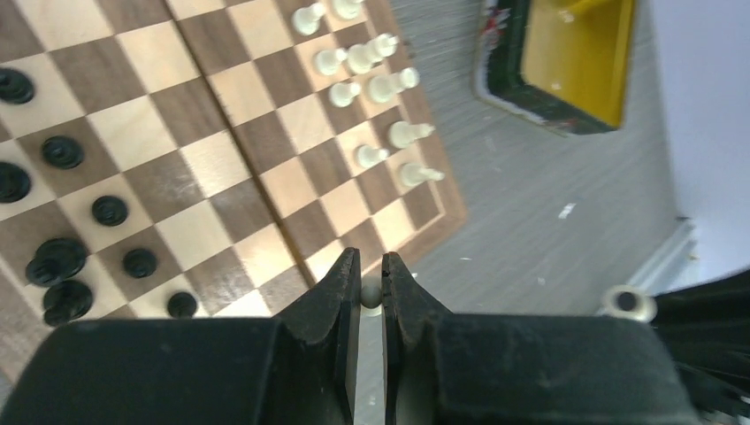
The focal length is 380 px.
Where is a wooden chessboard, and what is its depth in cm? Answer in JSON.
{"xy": [178, 83], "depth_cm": 20.5}
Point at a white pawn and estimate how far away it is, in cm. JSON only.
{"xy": [404, 132], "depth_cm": 27.1}
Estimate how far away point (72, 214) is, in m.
0.18
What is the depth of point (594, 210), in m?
0.48
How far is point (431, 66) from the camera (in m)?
0.33
